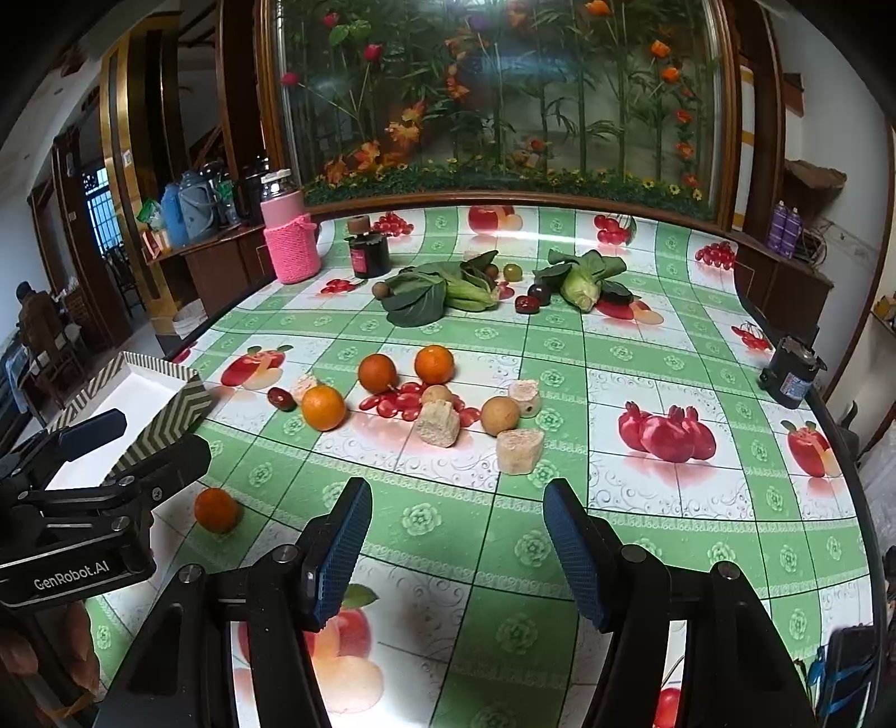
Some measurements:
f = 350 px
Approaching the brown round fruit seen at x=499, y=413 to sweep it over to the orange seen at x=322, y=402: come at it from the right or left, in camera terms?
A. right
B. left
A. right

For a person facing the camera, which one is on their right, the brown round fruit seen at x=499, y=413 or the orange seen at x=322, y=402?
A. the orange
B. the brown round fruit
A. the orange

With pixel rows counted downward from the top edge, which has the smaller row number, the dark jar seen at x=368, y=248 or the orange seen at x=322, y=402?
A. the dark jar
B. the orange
A. the dark jar

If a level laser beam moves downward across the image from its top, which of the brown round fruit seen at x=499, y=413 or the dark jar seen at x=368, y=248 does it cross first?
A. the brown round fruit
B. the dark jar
B. the dark jar

